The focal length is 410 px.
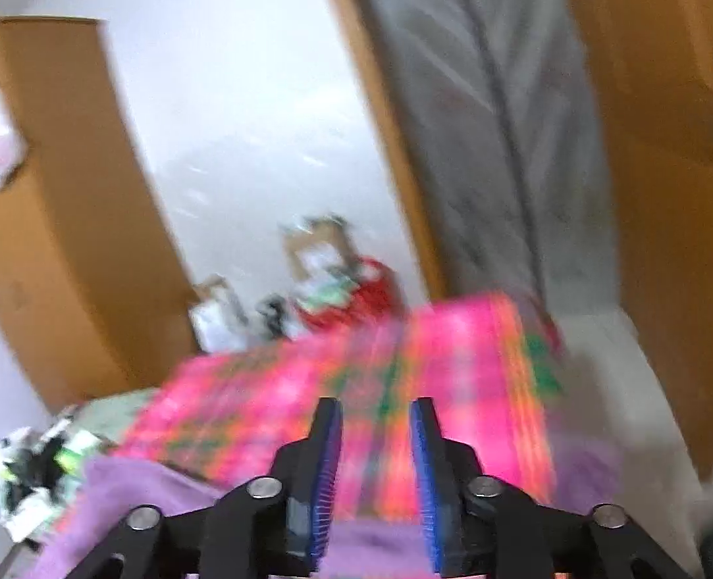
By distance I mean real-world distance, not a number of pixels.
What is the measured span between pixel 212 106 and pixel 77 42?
705mm

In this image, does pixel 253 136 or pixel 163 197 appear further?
pixel 163 197

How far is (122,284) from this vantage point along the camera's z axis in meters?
1.293

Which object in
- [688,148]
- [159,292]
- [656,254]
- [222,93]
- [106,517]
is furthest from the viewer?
[159,292]

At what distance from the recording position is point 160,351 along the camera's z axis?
1.404 m

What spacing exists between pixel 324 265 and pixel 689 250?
1129 mm

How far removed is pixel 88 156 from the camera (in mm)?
1194

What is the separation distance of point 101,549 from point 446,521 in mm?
71

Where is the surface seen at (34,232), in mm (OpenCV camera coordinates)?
(-1077, -199, 1034)

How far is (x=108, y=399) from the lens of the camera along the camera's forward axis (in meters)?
1.166

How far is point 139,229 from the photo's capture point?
55.84 inches

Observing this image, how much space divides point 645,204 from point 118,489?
1.537 m

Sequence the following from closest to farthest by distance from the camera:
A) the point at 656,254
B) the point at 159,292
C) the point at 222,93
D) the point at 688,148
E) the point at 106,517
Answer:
the point at 106,517 → the point at 688,148 → the point at 656,254 → the point at 222,93 → the point at 159,292

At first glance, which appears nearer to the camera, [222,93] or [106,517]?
[106,517]

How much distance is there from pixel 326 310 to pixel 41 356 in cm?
126.4

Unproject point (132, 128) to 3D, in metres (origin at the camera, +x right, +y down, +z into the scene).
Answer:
(-0.947, -0.677, 1.426)

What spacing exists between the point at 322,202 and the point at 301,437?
103.3 centimetres

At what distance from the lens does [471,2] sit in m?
1.233

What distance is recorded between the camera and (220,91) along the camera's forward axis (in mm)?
1316

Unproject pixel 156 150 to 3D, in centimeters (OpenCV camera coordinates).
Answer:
(-82.4, -57.2, 145.8)

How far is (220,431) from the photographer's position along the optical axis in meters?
0.608

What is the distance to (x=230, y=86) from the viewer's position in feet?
4.276

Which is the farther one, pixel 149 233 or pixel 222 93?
pixel 149 233
